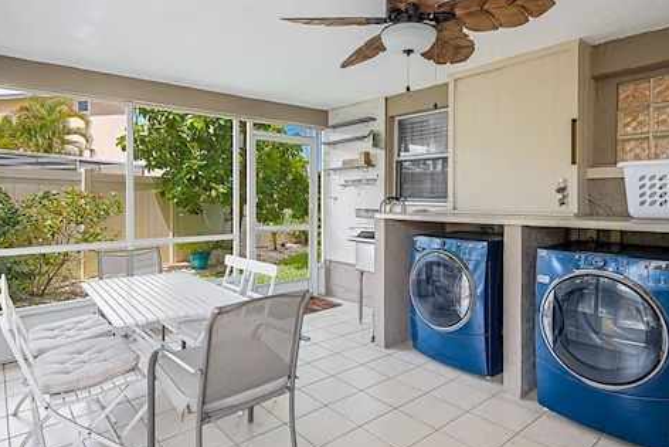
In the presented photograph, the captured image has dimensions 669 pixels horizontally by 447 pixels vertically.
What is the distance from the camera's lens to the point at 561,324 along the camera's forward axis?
254 centimetres

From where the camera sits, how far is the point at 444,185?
14.2 ft

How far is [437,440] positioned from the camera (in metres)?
2.37

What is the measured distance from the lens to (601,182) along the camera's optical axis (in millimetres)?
3123

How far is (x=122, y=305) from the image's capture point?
98.3 inches

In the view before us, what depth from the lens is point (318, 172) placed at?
5551 millimetres

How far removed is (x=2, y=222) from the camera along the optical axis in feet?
11.5

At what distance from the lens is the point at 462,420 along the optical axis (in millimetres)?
2583

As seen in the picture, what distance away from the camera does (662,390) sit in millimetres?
2150

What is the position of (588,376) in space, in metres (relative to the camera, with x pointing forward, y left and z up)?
(2.39, -1.43, -0.85)

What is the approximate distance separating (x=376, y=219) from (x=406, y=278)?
61cm

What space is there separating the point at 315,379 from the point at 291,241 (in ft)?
8.29

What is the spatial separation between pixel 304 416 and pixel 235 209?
2.82 metres

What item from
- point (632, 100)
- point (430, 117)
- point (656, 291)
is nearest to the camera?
point (656, 291)

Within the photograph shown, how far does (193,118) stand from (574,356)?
4131mm

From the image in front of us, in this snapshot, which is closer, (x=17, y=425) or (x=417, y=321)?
(x=17, y=425)

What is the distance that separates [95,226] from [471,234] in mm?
3441

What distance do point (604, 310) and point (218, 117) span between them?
156 inches

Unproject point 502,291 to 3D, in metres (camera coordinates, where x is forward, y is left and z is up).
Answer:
(3.03, -1.21, -0.48)

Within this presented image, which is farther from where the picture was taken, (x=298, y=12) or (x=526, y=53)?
(x=526, y=53)

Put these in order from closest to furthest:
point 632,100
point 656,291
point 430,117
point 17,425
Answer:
point 656,291 < point 17,425 < point 632,100 < point 430,117

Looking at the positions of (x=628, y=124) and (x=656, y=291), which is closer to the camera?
(x=656, y=291)

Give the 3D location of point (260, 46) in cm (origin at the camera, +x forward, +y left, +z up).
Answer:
(308, 56, 135)
